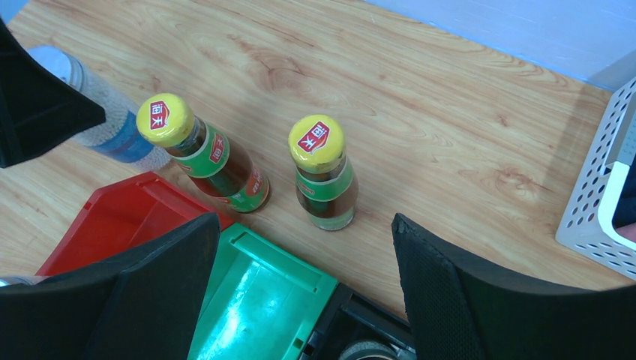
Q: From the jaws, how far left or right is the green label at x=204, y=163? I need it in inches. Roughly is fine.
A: 3 left
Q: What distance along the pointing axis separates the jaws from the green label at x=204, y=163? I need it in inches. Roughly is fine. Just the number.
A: 3
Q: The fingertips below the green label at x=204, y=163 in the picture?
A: yes
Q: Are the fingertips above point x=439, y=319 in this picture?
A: yes
